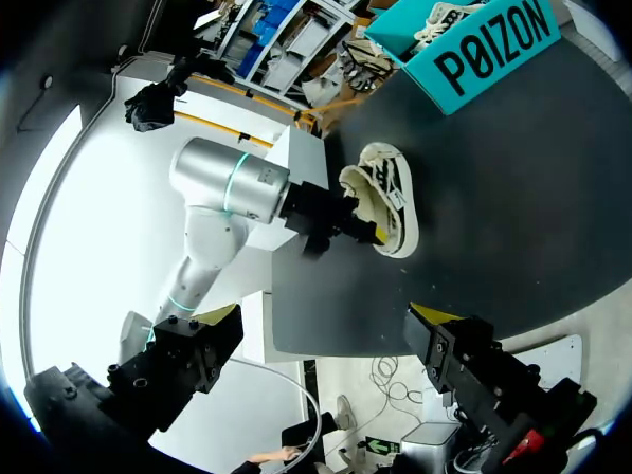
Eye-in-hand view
Query: Farther one, the shoe at (393, 196) or pixel (350, 384)?
Result: Pixel (350, 384)
Query: Pixel (384, 303) nearer to the lens than pixel (506, 243)?
Result: No
Query: How far do you reckon pixel (175, 306) is from the shoe at (393, 196)?
Result: 43.3 cm
